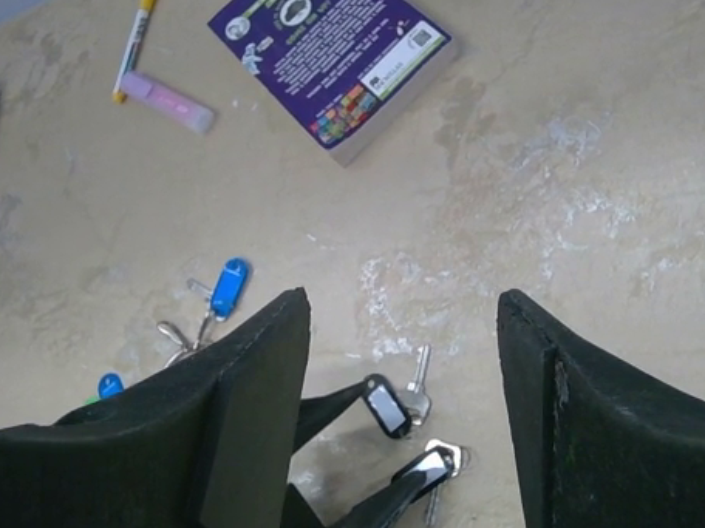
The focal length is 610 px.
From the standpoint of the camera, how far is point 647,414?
0.237 feet

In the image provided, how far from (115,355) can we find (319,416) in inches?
9.82

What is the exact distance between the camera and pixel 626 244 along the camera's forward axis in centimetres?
37.9

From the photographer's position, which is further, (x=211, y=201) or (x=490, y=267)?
(x=211, y=201)

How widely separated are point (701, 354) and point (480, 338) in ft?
0.443

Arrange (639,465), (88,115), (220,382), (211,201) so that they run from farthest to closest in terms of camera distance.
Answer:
(88,115), (211,201), (220,382), (639,465)

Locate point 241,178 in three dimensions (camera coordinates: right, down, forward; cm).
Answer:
(-9.3, -7.3, 52.1)

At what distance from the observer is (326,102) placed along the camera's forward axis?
47.7 cm

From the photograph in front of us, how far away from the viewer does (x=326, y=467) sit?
429 millimetres

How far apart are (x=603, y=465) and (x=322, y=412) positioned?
0.301 meters

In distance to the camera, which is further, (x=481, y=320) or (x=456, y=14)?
(x=456, y=14)

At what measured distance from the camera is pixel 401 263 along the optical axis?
442mm

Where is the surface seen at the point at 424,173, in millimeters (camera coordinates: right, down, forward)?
(54, -68, 451)

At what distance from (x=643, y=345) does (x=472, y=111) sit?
0.206 m

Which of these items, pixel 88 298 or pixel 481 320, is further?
pixel 88 298

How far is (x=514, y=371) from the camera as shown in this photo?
12.5 cm

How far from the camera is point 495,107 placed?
0.440 m

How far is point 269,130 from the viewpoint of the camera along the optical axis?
522 mm

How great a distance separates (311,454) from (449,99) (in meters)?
0.281

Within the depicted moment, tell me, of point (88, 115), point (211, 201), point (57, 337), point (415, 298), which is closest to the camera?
point (415, 298)

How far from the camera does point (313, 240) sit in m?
0.477

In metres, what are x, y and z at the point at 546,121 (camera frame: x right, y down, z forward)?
(0.139, -0.102, 0.420)

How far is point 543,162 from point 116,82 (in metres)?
0.435
